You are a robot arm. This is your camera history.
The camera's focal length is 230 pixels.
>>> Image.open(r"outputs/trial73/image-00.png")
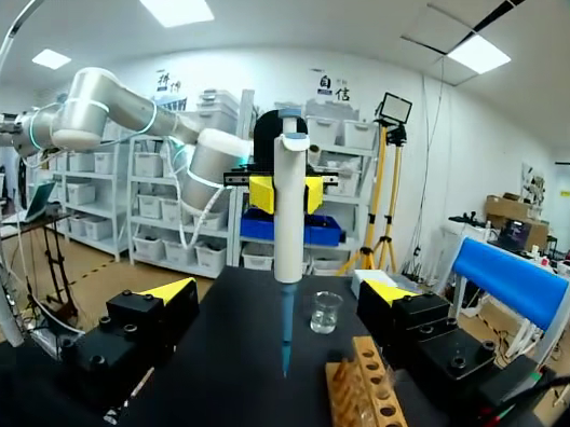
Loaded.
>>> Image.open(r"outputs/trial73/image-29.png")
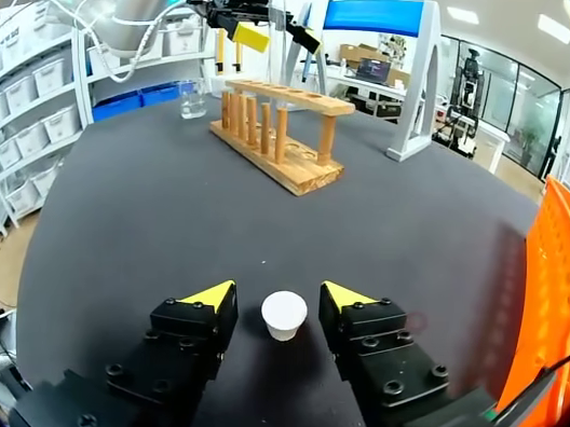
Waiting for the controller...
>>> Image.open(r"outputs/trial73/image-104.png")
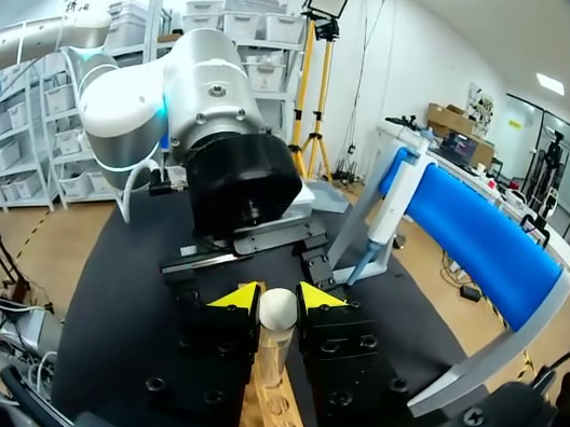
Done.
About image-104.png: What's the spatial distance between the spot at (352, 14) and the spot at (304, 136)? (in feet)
5.1 feet
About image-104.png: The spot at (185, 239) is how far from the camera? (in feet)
1.5 feet
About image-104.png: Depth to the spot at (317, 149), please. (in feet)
7.8 feet
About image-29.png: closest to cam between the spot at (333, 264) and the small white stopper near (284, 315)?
the small white stopper near (284, 315)
